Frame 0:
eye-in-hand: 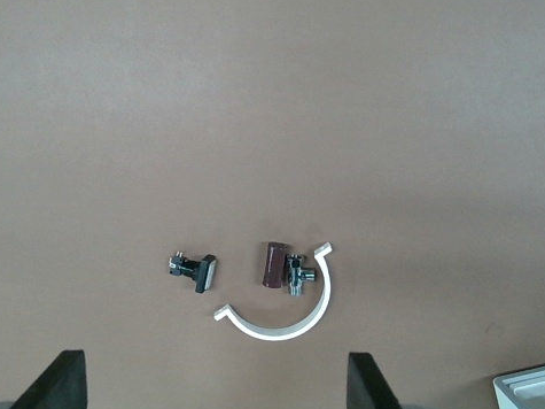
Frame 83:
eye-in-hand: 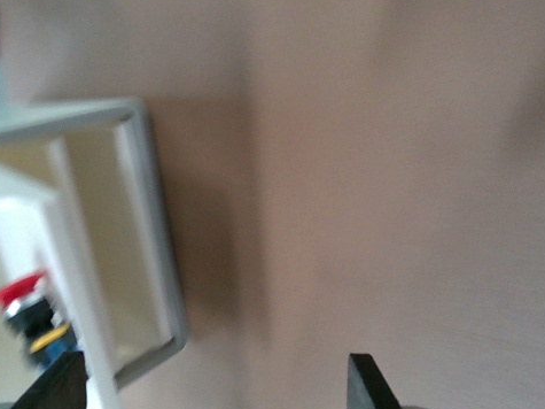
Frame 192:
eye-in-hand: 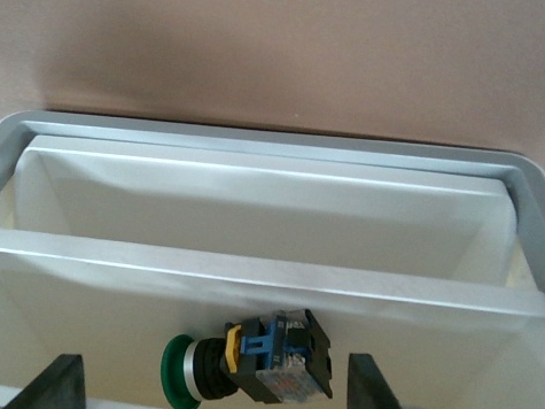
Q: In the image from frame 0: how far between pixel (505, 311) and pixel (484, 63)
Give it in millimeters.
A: ~351mm
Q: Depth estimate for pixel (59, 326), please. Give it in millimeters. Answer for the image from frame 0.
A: ~665mm
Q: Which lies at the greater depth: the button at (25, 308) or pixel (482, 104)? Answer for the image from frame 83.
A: the button at (25, 308)
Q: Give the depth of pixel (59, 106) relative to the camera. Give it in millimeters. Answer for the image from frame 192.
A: ~244mm
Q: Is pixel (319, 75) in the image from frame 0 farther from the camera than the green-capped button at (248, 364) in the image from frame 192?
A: yes
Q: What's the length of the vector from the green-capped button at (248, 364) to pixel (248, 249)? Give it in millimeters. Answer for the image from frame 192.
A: ~85mm
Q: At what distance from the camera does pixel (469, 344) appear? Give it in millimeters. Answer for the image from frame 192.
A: ~199mm
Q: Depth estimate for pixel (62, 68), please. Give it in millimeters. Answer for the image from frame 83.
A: ~533mm
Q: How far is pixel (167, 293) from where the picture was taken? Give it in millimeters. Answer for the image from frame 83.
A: ~478mm
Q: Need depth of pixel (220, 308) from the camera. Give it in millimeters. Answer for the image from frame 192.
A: ~208mm
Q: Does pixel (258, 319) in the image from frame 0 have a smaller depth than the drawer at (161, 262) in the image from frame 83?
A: no
